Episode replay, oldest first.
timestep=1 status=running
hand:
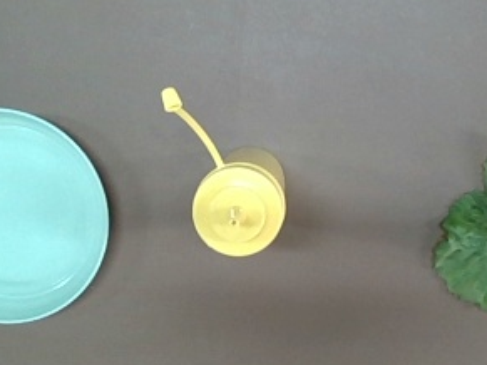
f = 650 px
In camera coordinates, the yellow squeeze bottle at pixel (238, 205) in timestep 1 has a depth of 0.434m.
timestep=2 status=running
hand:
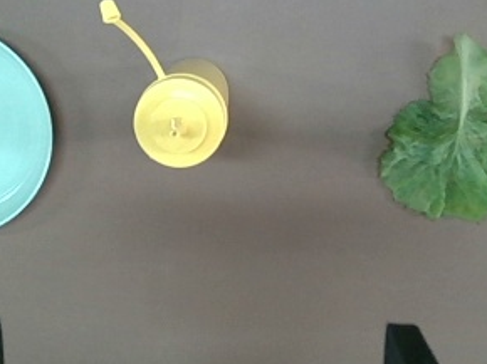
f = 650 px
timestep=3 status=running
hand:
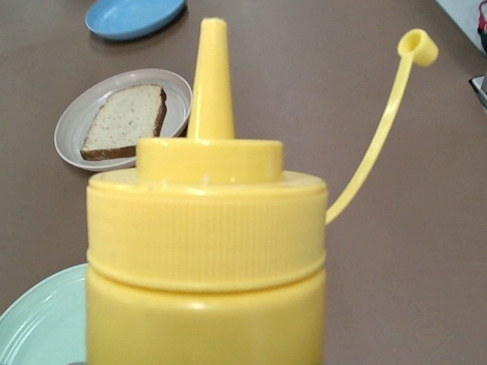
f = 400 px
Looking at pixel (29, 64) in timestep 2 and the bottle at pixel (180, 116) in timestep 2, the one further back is pixel (29, 64) in timestep 2.
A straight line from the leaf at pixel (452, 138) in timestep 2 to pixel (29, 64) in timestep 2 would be 0.390m long.
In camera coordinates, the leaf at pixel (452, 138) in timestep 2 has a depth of 0.580m.
